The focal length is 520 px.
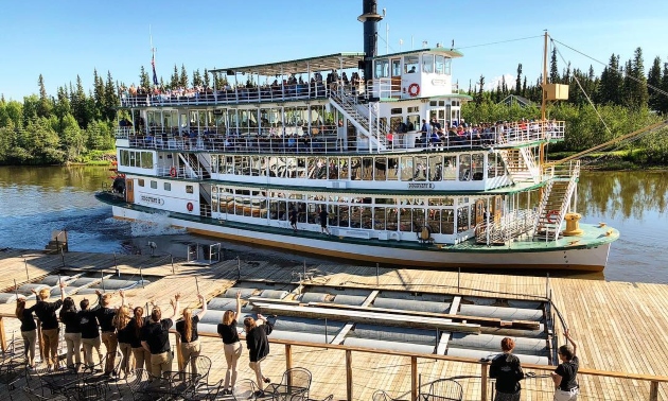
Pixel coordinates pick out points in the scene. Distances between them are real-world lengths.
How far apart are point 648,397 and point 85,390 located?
997 cm

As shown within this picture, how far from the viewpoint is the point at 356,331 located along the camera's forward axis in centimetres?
1354

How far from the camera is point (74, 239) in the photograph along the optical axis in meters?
32.0

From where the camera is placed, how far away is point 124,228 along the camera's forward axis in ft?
112

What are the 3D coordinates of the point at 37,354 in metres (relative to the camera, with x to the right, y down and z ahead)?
(-6.59, 3.43, 11.57)

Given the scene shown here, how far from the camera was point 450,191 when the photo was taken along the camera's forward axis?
68.9 feet

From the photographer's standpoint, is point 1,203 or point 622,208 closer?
point 622,208

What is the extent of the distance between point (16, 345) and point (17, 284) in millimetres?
8575

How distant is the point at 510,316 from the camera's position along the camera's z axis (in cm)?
1433

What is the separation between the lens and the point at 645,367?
11242 mm

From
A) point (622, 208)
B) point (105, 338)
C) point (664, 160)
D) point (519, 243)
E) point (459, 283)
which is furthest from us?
point (664, 160)

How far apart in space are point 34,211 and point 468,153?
1442 inches

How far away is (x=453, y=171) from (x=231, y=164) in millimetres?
12721

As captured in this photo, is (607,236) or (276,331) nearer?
(276,331)

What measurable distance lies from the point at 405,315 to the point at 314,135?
536 inches

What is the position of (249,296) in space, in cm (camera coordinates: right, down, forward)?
(-274, 312, 1692)

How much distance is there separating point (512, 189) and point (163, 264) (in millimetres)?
14582

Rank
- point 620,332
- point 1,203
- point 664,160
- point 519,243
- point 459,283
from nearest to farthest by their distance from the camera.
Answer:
point 620,332 → point 459,283 → point 519,243 → point 1,203 → point 664,160

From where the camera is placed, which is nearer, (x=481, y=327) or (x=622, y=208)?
(x=481, y=327)

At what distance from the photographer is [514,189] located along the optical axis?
21.3 m

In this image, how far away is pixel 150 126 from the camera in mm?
33094

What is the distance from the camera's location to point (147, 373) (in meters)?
9.34

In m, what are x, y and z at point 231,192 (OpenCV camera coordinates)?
(-5.61, -0.44, 28.56)
